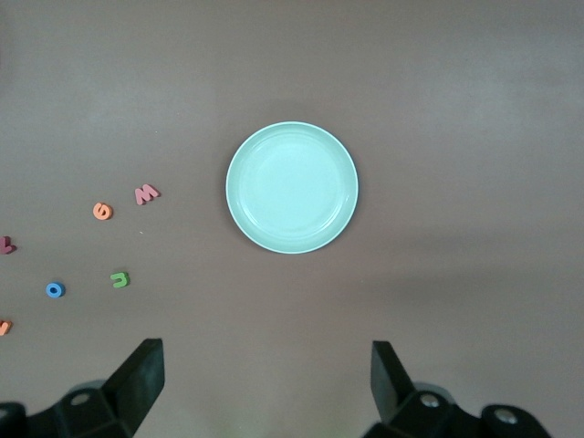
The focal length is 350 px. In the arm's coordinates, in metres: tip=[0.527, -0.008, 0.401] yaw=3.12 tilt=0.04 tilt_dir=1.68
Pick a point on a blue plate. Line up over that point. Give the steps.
Blue plate: at (293, 186)
Going straight down, the gripper lands at: (283, 219)
Offset right in the picture ≈ 0.017 m
Offset up in the picture ≈ 0.051 m
Picture right, in the arm's axes = (cos(yaw), sin(yaw)) = (cos(3.12), sin(3.12)) = (-1.000, 0.022)
Picture up, in the arm's axes = (-sin(yaw), cos(yaw)) = (-0.022, -1.000)
Move = offset right · picture right + offset up · picture up = 0.017 · (-1.000, 0.022) + 0.051 · (-0.022, -1.000) = (-0.018, -0.051) m
Target = tip + move = (0.527, -0.008) + (-0.018, -0.051) = (0.509, -0.059) m
Distance to move = √((-0.018)² + (-0.051)²) = 0.054 m
Lined up before moving (within 0.02 m)? 0.054 ≥ 0.02, so no
